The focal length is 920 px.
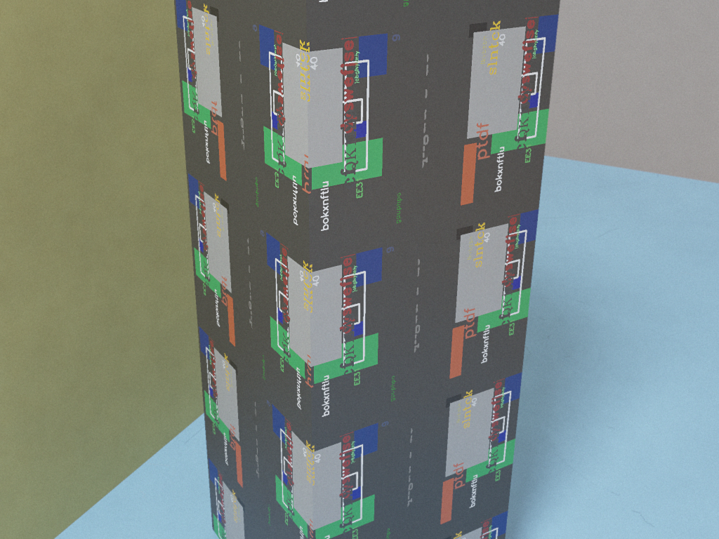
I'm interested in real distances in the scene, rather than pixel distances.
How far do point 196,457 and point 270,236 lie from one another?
0.164 m

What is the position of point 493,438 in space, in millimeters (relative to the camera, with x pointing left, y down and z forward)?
(-39, 49, 268)

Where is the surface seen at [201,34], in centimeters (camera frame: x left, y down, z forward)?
(4.0, -6.0, 23.4)

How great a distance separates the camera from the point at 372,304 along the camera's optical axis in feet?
0.734

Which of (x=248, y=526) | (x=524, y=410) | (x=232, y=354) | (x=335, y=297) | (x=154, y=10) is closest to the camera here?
(x=335, y=297)

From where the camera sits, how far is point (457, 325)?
0.242 m

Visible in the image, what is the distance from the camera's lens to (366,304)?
0.731 ft

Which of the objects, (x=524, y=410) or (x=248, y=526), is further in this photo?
(x=524, y=410)

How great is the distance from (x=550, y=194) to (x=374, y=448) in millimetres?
419

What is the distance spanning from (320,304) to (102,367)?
0.136 m

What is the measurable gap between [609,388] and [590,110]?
124.54 inches

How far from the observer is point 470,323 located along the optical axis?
0.804ft

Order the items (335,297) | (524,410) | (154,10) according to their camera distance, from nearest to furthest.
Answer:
(335,297) → (154,10) → (524,410)

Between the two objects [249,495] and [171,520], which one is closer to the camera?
[249,495]

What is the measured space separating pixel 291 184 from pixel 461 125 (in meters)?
0.043

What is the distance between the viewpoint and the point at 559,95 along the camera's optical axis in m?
3.479

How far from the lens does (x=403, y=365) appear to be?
23.7 centimetres

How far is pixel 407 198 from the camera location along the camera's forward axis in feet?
0.713

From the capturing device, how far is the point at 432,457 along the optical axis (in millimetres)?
257

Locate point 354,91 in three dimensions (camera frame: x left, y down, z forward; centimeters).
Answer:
(0.1, -3.8, 19.8)

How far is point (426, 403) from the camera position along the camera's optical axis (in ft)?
0.811

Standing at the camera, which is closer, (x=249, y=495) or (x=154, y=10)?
(x=249, y=495)

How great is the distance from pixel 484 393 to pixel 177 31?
0.429ft
